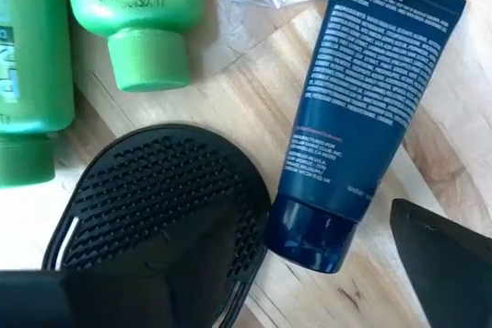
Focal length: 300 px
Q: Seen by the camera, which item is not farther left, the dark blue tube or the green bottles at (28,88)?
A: The dark blue tube.
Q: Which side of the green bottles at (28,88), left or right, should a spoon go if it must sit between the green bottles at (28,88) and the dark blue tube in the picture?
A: Right.
